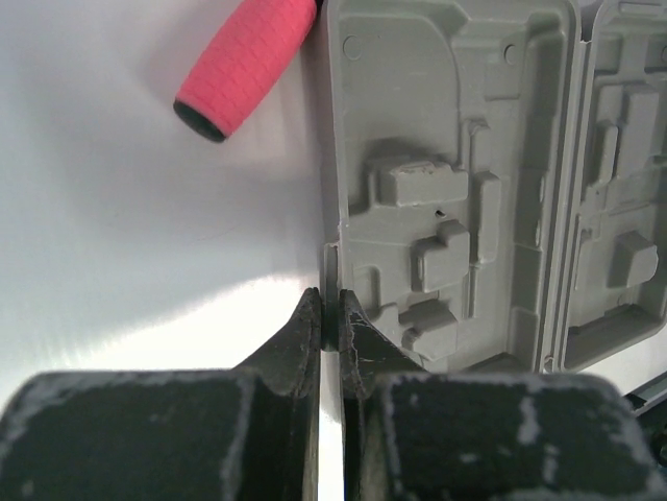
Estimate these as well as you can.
**Question:** In the actual world, the point at <198, 254> is how far from the white bench located at <125, 261> in mm?
**Answer:** 24 millimetres.

**Question:** How far apart are the point at <152, 281> and the point at <252, 145> in real space, point to point in mm?
**Answer:** 61 millimetres.

**Question:** How far does the white bench located at <125, 261> lie from the point of view of this shot in mm?
**Answer:** 139 millimetres.

**Question:** Tell which is farther away: the screwdriver handle located at <245, 63> or the point at <574, 205>.
**Answer:** The point at <574, 205>.

**Question:** Is the point at <252, 145> less than 70 millimetres out from the lens? (yes/no)
**Answer:** No.

**Question:** Depth to the point at <152, 281>, please. [mm]
**Answer:** 144 millimetres.

